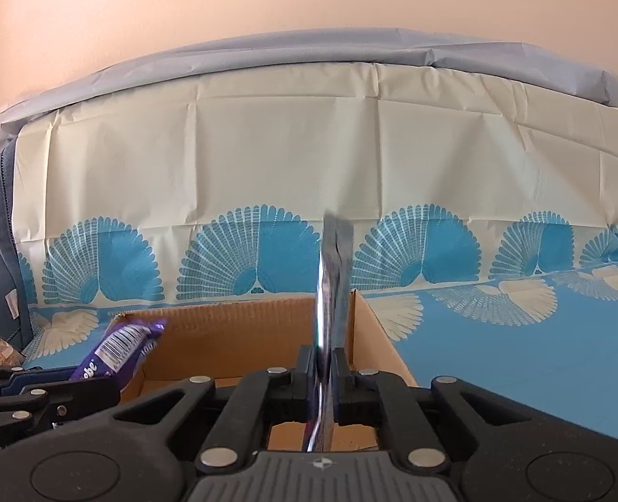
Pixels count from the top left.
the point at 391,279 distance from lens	25.5 in.
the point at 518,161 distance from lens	25.2 in.
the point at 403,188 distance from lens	24.6 in.
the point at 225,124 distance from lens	22.7 in.
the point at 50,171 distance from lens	21.1 in.
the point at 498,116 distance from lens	24.7 in.
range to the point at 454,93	24.3 in.
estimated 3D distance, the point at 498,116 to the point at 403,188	11.2 in.
